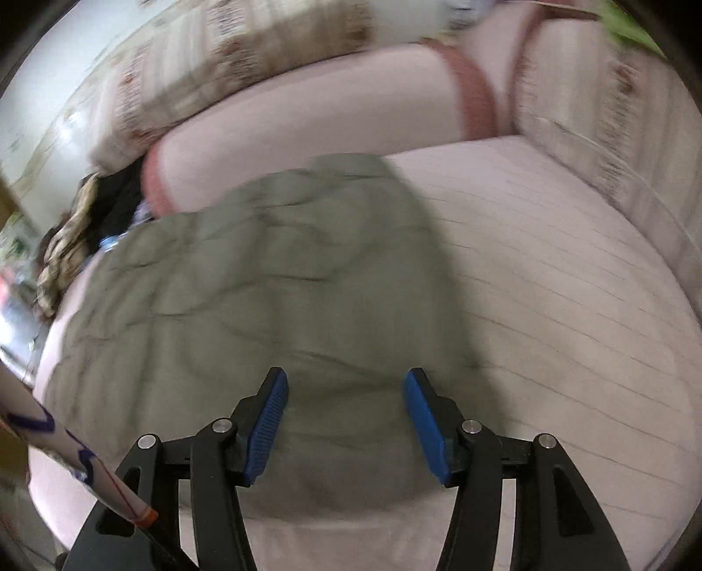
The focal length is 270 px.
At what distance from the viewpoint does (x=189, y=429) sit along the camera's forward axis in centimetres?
10.7

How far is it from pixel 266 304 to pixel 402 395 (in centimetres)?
8.3

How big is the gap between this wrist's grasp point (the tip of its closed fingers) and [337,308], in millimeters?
34

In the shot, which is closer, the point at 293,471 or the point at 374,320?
the point at 293,471

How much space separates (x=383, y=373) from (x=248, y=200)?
192 mm

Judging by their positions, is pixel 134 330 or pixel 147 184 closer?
pixel 134 330

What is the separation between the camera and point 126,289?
173mm

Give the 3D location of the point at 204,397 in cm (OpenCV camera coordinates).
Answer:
(-7.1, 4.8, 11.4)

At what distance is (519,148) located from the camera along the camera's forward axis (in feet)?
1.234

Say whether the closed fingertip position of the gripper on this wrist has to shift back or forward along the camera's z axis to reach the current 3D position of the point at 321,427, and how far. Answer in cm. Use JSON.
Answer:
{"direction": "back", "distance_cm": 2.4}

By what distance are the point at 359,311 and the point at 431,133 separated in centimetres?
47.0

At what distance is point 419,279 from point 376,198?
0.084 m

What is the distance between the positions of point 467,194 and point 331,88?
31.8 centimetres

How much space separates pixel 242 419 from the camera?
7.6 centimetres

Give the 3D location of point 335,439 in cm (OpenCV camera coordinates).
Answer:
(-0.5, 5.8, 10.2)

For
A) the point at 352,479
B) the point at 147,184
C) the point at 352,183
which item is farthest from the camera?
the point at 147,184

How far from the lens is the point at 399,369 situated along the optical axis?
0.113 m

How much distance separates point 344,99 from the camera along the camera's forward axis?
385mm

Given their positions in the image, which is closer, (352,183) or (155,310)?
(155,310)

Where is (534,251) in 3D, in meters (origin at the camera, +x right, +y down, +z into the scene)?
(0.197, -0.053, 0.230)

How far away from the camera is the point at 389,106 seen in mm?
392

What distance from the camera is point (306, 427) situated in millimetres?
105

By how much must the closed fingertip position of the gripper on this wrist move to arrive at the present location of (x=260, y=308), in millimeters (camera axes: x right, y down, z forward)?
(-48, -32, 9)

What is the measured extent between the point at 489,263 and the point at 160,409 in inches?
11.34

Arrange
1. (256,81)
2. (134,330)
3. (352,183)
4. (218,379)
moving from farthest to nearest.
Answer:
(256,81)
(352,183)
(134,330)
(218,379)

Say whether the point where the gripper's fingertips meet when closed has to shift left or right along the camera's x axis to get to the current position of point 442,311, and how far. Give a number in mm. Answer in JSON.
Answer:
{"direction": "right", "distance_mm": 44}

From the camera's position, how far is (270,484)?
95mm
